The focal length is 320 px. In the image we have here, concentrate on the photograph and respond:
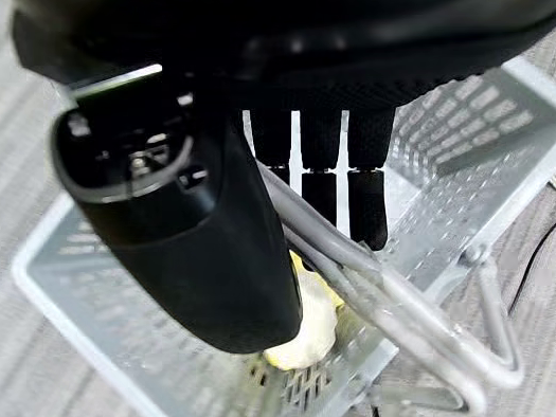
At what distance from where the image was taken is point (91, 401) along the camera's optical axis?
0.559 m

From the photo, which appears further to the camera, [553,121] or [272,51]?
[553,121]

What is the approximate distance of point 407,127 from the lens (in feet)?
1.256

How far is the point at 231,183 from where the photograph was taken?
64 mm

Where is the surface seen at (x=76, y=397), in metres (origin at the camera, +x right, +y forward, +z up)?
(-0.342, 0.561, -0.322)

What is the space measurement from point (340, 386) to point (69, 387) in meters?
0.547

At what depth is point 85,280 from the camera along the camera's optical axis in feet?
0.918

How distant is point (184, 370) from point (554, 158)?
1.086ft

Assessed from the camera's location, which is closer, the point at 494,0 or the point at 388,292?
the point at 494,0

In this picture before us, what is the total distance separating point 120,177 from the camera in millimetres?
58

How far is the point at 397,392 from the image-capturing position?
8.89 inches

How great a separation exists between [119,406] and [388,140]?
0.646 metres

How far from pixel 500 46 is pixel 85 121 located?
75mm

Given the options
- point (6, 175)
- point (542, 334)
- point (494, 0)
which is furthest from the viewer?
point (6, 175)

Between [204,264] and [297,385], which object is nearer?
[204,264]

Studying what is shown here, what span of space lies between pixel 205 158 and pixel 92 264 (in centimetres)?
28.1

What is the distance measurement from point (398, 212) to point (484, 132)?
159 millimetres

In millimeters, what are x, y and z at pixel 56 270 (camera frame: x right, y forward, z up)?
(-177, 267, -50)

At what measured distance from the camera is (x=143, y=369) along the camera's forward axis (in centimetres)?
24.2

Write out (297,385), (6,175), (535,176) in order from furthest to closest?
(6,175) > (297,385) > (535,176)

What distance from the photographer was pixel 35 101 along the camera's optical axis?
709 mm

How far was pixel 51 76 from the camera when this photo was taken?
0.061 m

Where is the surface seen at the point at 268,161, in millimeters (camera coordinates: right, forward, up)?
(-3, 126, 19)
